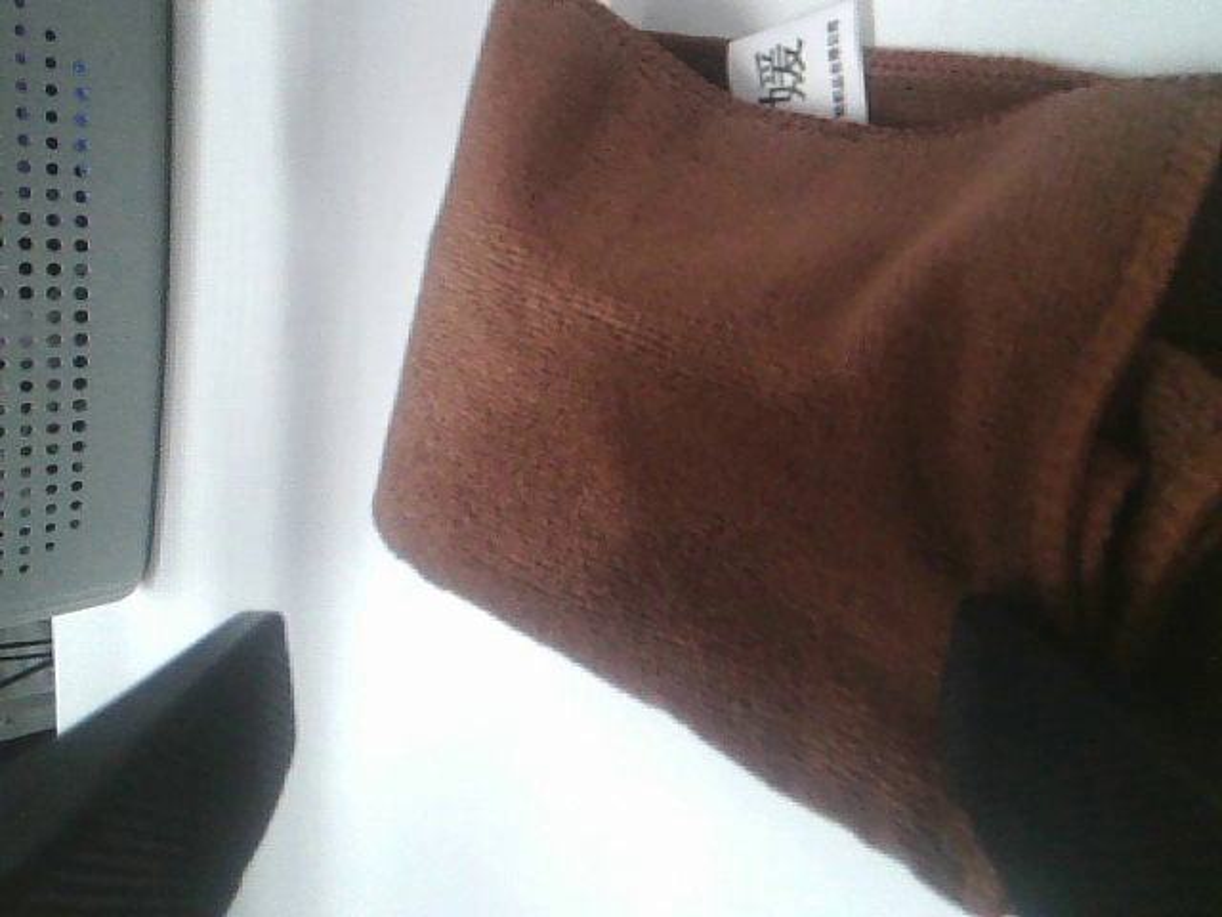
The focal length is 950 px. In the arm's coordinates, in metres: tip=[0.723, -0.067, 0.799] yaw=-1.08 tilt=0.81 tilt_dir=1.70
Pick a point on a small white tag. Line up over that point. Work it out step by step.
Small white tag: pixel (799, 65)
Where the gripper would land: (849, 586)
Gap right in the image ≈ -0.012 m
Gap up in the image ≈ 0.087 m
Image right, in the arm's axes = (cos(yaw), sin(yaw)) = (cos(-1.08), sin(-1.08)) = (0.471, -0.882)
Image up, in the arm's axes = (-sin(yaw), cos(yaw)) = (0.882, 0.471)
Move = gap right · image right + gap up · image up = -0.012 · (0.471, -0.882) + 0.087 · (0.882, 0.471) = (0.071, 0.052) m
Target = tip + move = (0.723, -0.067) + (0.071, 0.052) = (0.794, -0.015) m
Distance to move = √(0.071² + 0.052²) = 0.088 m
Lined up before the move (within 0.02 m)? 0.088 ≥ 0.02, so no
